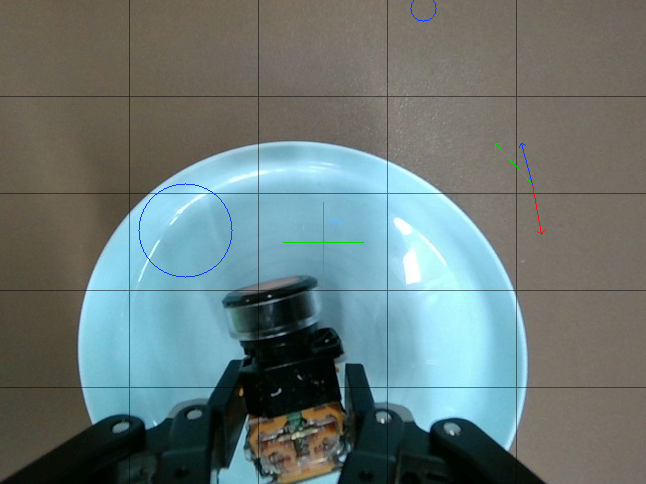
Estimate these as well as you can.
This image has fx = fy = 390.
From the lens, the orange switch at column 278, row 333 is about 140 millimeters away.
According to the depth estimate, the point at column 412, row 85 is 159 millimeters from the camera.
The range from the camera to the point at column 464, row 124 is 160 millimeters.
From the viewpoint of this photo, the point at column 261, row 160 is 153 millimeters away.
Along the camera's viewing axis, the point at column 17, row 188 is 176 millimeters out.
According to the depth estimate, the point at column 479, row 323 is 163 millimeters from the camera.
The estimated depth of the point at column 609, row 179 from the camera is 159 millimeters.
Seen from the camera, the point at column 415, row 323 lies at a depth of 167 millimeters.
